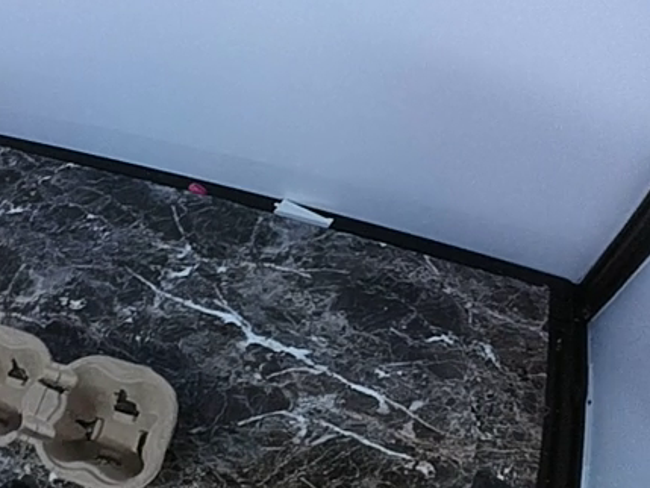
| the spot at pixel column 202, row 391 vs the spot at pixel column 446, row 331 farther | spot at pixel column 446, row 331 |
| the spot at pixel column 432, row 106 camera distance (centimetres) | 44.5 |
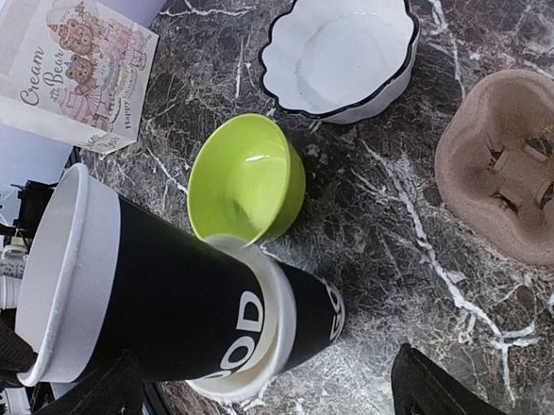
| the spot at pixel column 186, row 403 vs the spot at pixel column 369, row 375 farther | spot at pixel column 186, row 403 |
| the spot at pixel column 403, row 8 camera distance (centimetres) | 19.9 |
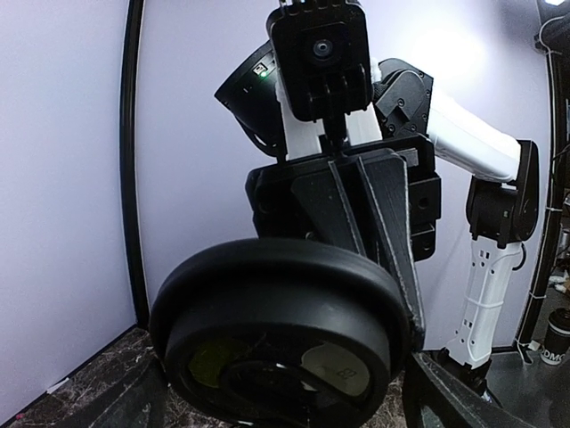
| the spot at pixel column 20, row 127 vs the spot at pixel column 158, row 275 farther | spot at pixel column 158, row 275 |
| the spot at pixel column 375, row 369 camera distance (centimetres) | 7.1 |
